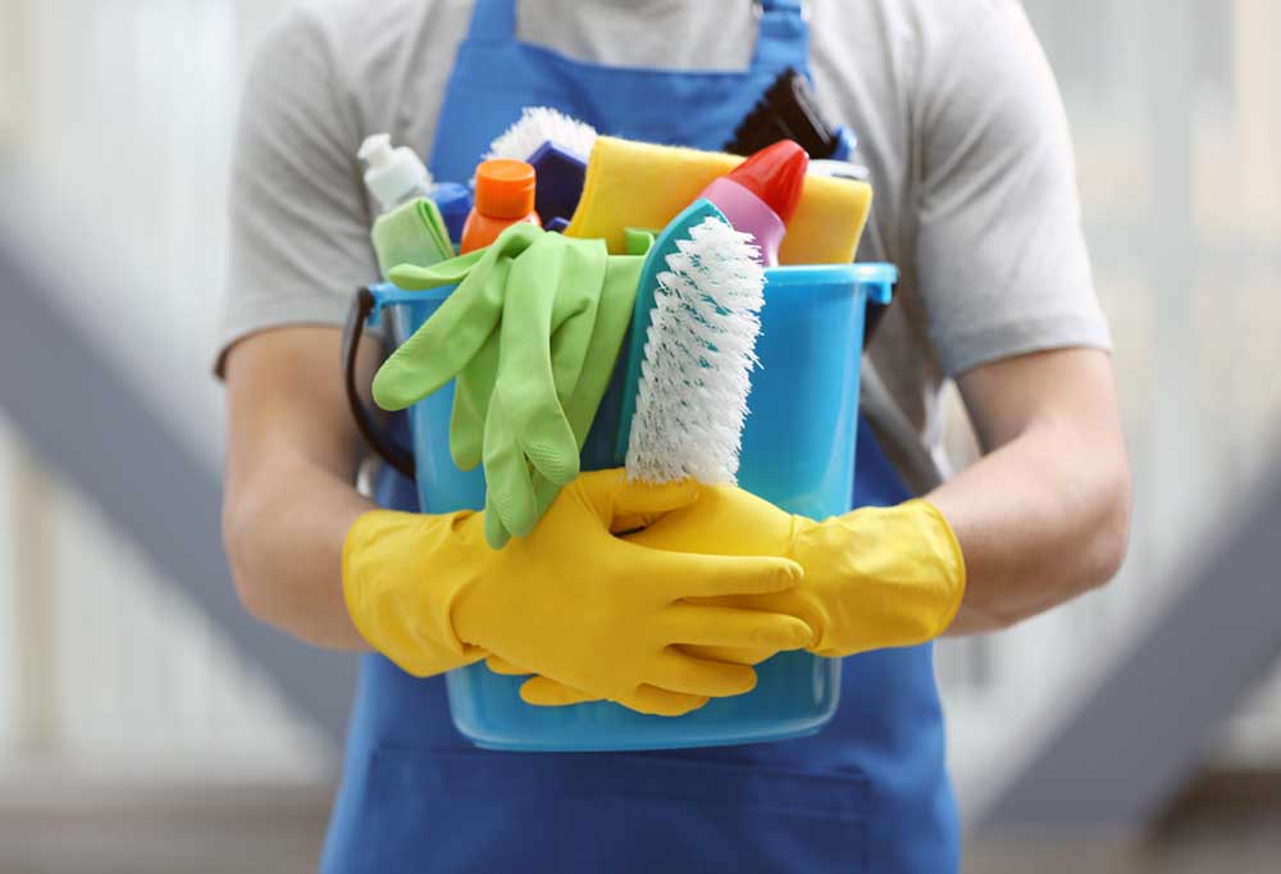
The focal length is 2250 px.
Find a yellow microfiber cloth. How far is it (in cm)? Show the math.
Pixel: (685, 176)
Edges: (586, 181), (865, 222)
Size in the image = √((865 − 586)² + (222 − 181)²) = 282 px
Real size ≈ 15.3 cm
Distance from the camera = focal length × real size ÷ size in the image = 2250 × 15.3 ÷ 282 = 122.1 cm
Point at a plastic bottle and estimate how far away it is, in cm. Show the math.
Pixel: (402, 206)
Edges: (379, 133), (422, 265)
Size in the image = √((422 − 379)² + (265 − 133)²) = 139 px
Real size ≈ 7.7 cm
Distance from the camera = focal length × real size ÷ size in the image = 2250 × 7.7 ÷ 139 = 124.6 cm
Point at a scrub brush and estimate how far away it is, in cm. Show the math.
Pixel: (696, 351)
Edges: (678, 479), (711, 205)
Size in the image = √((711 − 678)² + (479 − 205)²) = 276 px
Real size ≈ 13.8 cm
Distance from the camera = focal length × real size ÷ size in the image = 2250 × 13.8 ÷ 276 = 112.5 cm
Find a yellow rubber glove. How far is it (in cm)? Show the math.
Pixel: (566, 597)
Edges: (343, 574), (812, 632)
Size in the image = √((812 − 343)² + (632 − 574)²) = 473 px
Real size ≈ 25.0 cm
Distance from the camera = focal length × real size ÷ size in the image = 2250 × 25.0 ÷ 473 = 118.9 cm
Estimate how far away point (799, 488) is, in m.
1.24
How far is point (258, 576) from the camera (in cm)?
140.2
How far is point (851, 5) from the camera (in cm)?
149.9
